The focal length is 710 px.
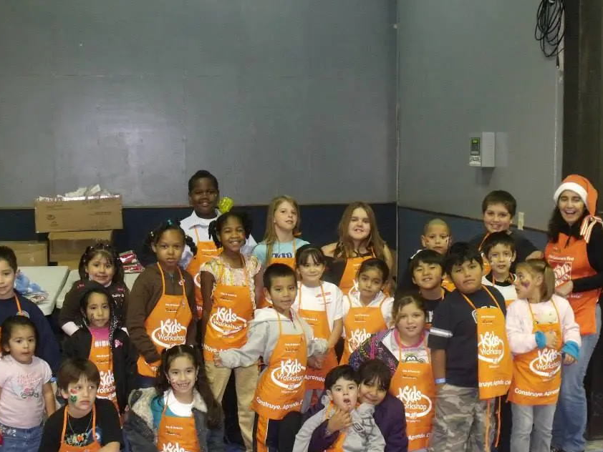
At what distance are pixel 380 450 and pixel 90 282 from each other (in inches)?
69.6

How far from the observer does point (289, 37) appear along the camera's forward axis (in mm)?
7636

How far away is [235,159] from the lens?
7.65 m

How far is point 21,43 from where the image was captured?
23.9 ft

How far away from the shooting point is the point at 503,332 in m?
3.53

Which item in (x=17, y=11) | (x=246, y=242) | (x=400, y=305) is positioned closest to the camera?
(x=400, y=305)

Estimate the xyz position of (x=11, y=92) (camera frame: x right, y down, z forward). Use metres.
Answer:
(-2.95, -1.36, 7.33)

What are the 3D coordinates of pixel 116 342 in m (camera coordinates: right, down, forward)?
(-0.95, 0.60, 3.69)

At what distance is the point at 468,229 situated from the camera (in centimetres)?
615

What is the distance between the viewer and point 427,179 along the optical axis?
7.14 m

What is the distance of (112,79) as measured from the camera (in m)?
7.44

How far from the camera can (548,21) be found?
4.73 meters

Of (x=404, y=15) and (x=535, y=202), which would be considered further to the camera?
(x=404, y=15)

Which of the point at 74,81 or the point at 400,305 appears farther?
the point at 74,81

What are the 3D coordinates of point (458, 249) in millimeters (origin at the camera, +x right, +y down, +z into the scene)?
(850, 130, 3843)

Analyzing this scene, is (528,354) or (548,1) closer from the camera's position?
(528,354)

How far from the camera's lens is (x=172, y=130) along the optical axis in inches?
298

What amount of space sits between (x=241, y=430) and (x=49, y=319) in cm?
196

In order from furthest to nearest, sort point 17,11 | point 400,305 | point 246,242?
point 17,11
point 246,242
point 400,305

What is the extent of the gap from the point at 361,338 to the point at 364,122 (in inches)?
175

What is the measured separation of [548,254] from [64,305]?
2761 mm

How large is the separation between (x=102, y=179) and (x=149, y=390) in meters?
4.51

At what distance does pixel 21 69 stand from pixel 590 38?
18.1ft
